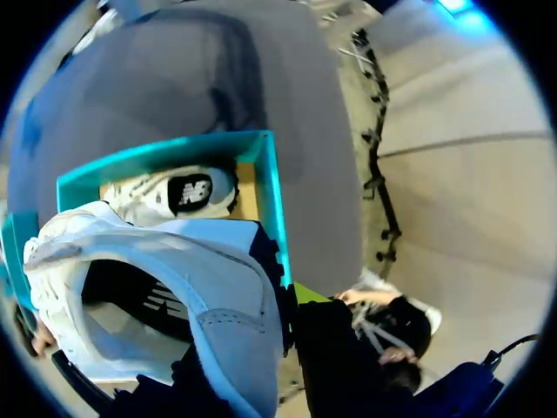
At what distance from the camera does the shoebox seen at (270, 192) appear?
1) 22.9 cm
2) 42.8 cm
1)
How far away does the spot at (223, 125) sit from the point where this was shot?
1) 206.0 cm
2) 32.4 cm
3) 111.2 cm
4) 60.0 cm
2)
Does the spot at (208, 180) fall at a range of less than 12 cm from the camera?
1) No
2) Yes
1)
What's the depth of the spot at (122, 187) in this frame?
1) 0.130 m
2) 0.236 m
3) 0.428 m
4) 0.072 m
2)
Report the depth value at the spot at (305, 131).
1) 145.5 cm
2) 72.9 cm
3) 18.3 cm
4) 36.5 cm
4)
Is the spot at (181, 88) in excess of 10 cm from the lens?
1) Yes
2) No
1)
